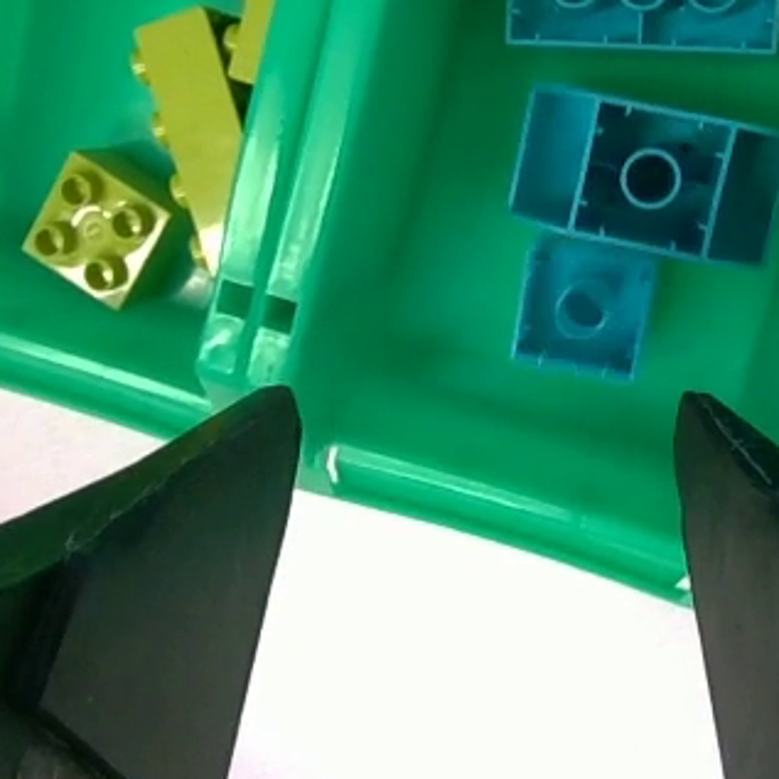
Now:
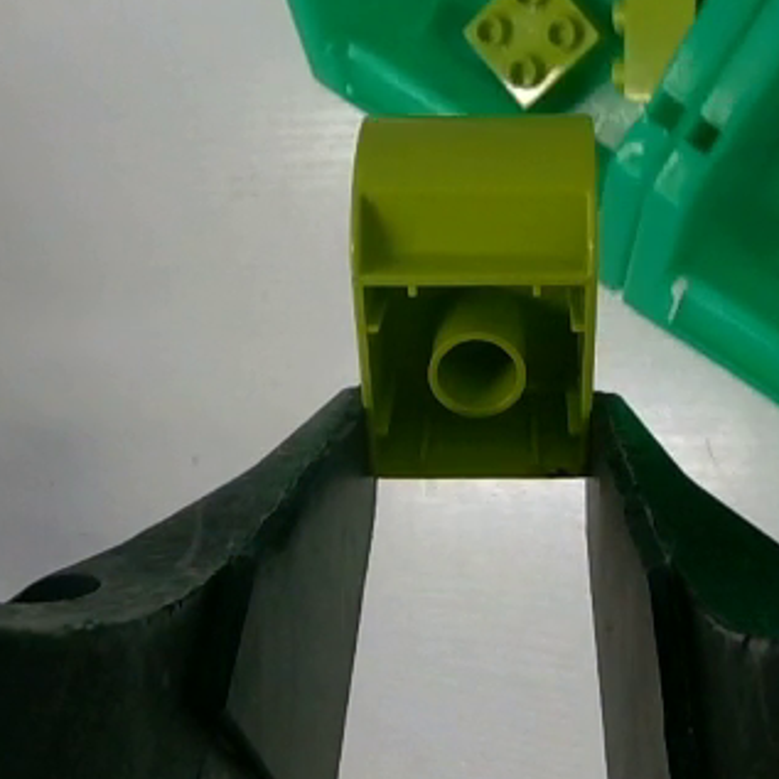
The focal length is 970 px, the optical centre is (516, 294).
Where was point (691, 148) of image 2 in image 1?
[273, 325]
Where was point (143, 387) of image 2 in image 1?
out of view
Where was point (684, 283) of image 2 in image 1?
[334, 451]
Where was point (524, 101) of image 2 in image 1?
[114, 303]
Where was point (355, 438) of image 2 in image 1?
on the gripper
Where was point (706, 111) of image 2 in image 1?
[272, 282]
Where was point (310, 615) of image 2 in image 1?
on the gripper
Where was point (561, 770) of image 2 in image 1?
out of view
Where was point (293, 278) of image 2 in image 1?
out of view
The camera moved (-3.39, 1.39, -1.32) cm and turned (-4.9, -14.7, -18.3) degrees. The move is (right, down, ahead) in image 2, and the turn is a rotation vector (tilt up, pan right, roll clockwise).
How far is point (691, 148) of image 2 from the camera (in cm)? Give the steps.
Same point in image 1: (273, 325)
Lens distortion: small
Corrected for the turn = (273, 325) rotated by (4.9, 14.7, 18.3) degrees = (538, 206)
Disparity in x = 538 − 691 = -153 px
Pixels from centre = 538 − 516 = 22 px
Depth = (focal length × move right − pixels from centre × move ahead) ÷ disparity = (970 × (-3.39) − 22 × (-1.32)) ÷ (-153) = (-3288.3 − (-29.04)) ÷ (-153) = -3259.26 ÷ (-153) = 21.3 cm
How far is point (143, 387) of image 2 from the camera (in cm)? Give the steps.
Same point in image 1: out of view, so can't triangulate
Estimated depth ≈ 39.4 cm
